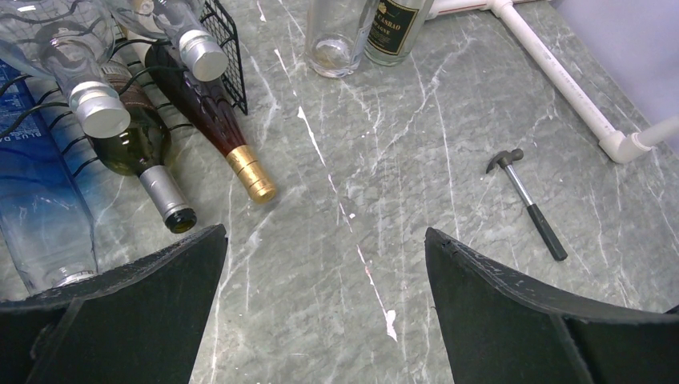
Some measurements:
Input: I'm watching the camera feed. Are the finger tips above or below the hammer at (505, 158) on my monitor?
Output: below
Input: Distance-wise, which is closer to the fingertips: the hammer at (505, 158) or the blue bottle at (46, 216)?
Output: blue bottle
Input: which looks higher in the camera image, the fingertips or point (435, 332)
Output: the fingertips
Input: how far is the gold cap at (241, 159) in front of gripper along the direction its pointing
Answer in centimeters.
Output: 18.5
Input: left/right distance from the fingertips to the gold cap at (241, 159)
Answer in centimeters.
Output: 10.2 to the left
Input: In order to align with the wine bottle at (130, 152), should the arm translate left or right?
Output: left
